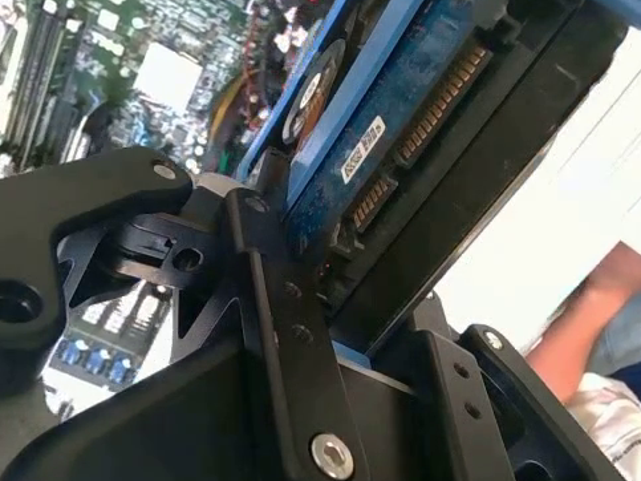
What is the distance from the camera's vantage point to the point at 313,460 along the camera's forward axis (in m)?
0.063

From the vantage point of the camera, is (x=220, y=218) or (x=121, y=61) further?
(x=121, y=61)

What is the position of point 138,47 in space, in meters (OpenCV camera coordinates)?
(-0.149, -0.158, 0.417)

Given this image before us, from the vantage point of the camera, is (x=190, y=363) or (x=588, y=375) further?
(x=588, y=375)

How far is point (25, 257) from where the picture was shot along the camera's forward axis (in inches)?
2.71

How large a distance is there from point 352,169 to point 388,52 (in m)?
0.028

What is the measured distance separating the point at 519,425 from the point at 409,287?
3.4cm

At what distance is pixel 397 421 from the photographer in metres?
0.087

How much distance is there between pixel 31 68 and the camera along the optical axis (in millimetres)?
424

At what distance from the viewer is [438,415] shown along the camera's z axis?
0.277 ft

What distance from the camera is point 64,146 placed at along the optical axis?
0.456 metres

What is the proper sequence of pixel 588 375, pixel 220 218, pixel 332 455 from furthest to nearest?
1. pixel 588 375
2. pixel 220 218
3. pixel 332 455

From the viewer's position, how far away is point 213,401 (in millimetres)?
71

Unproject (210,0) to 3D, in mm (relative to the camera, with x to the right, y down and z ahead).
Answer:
(-87, -188, 401)

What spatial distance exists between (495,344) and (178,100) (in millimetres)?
384

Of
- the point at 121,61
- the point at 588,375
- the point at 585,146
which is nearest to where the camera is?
the point at 121,61

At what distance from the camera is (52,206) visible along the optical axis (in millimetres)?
79

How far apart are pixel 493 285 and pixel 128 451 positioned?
0.537 metres

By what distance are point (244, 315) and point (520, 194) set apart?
47.0cm

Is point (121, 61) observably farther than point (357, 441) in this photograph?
Yes

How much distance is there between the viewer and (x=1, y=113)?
0.442 meters

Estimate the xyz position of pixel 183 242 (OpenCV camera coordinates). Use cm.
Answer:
(-2.7, 0.0, 10.2)

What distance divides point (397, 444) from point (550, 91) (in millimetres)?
62
